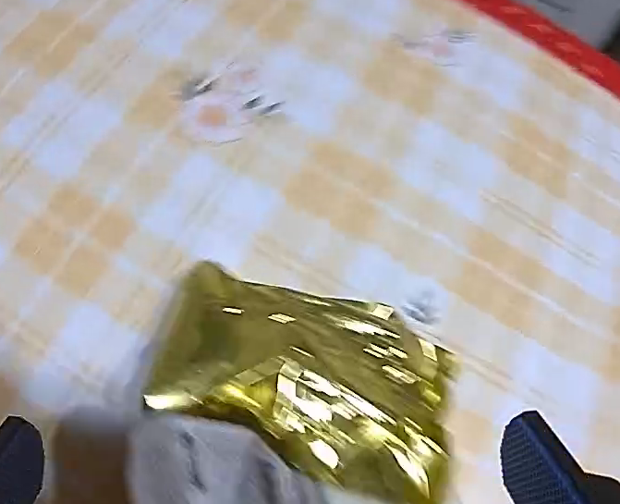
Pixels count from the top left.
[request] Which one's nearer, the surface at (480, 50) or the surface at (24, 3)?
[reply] The surface at (24, 3)
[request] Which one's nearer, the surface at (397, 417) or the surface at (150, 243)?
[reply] The surface at (397, 417)
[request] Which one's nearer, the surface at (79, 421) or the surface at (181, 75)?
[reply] The surface at (79, 421)
